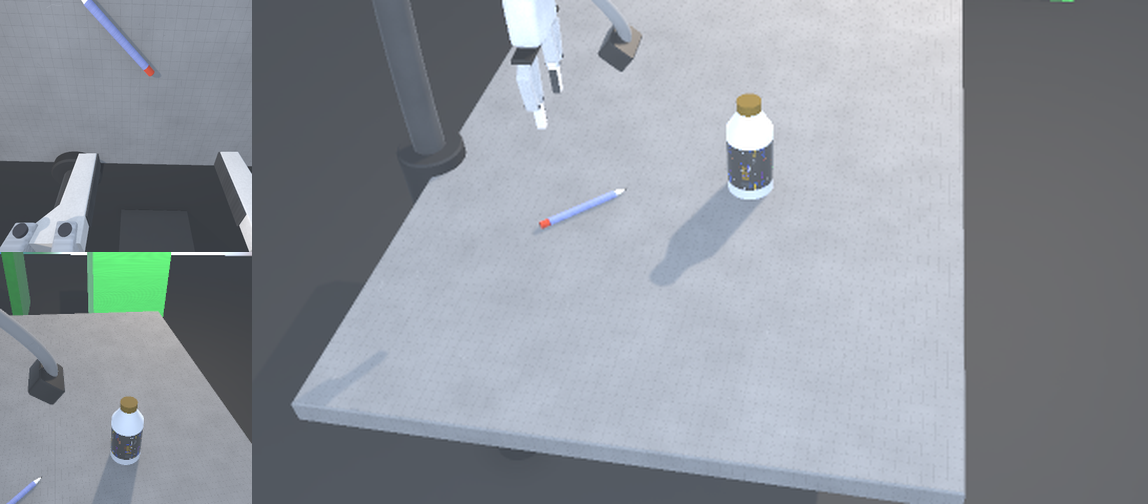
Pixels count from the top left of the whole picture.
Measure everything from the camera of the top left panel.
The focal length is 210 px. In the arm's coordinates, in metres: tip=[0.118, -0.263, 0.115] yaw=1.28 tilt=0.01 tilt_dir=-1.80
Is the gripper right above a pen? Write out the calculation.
Pen: pixel (117, 36)
Going straight down, the gripper lands at: (145, 40)
Offset right in the image: about -0.030 m
Offset up in the image: about 0.008 m
Image right, in the arm's axes = (cos(yaw), sin(yaw)) = (cos(1.28), sin(1.28)) = (0.287, 0.958)
Image up, in the arm's axes = (-sin(yaw), cos(yaw)) = (-0.958, 0.287)
Move = offset right * image right + offset up * image up = -0.030 * (0.287, 0.958) + 0.008 * (-0.958, 0.287) = (-0.016, -0.026) m
Goal = tip + move = (0.118, -0.263) + (-0.016, -0.026) = (0.102, -0.289) m
Distance to move = sqrt((-0.016)^2 + (-0.026)^2) = 0.031 m
Lined up (within 0.02 m)? 0.031 >= 0.02, so no
